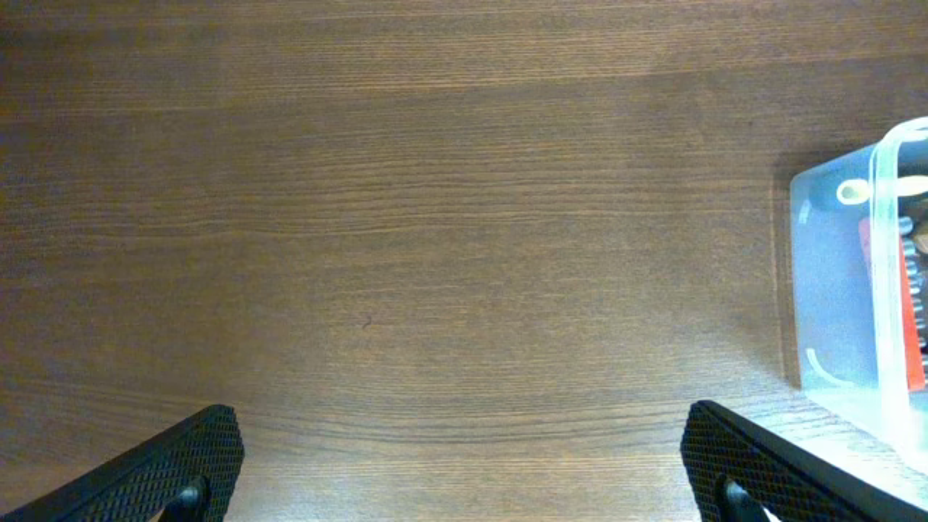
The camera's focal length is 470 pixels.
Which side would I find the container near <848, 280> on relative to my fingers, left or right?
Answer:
right
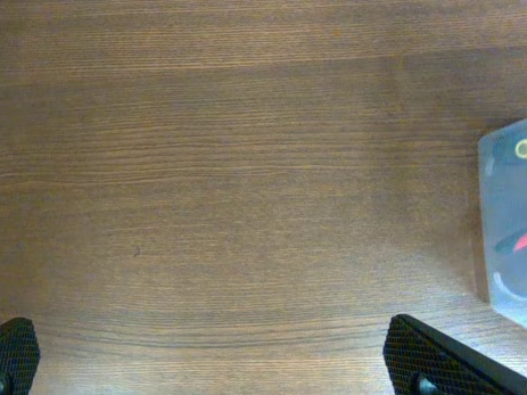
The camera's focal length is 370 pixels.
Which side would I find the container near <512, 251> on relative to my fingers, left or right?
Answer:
right
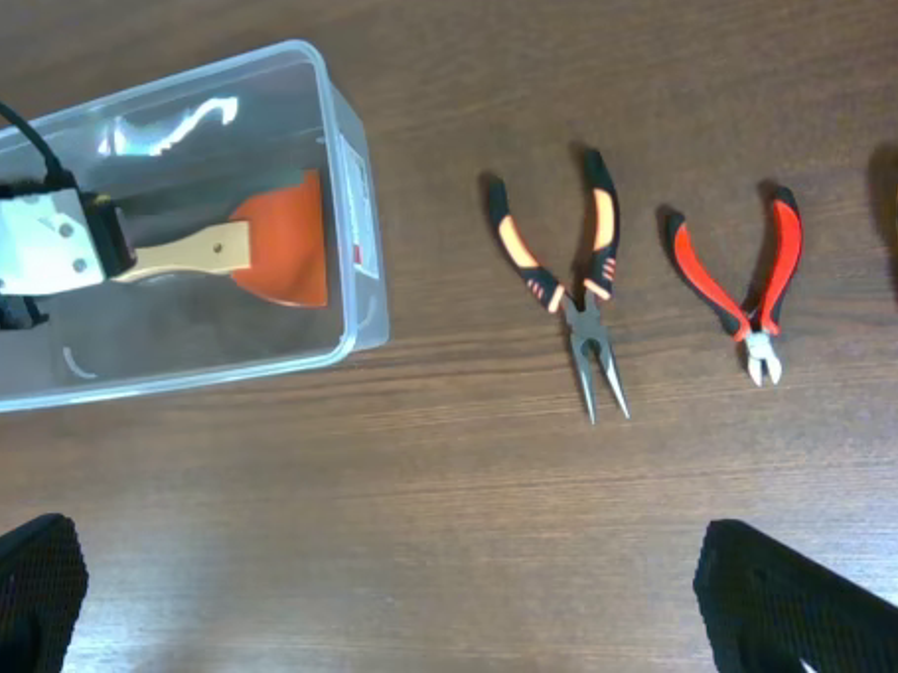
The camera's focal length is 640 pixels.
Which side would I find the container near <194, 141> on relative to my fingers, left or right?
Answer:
left
